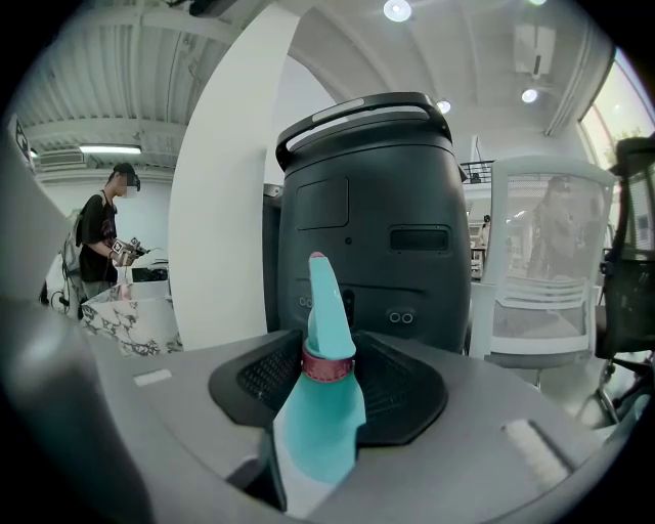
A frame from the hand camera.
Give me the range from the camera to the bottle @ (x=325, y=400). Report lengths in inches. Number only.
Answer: 3.2
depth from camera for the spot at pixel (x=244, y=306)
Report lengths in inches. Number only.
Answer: 15.0
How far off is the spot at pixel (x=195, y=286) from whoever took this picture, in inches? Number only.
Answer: 11.3
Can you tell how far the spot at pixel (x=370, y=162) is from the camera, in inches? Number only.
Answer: 12.1
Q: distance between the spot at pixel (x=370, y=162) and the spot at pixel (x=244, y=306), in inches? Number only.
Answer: 19.0
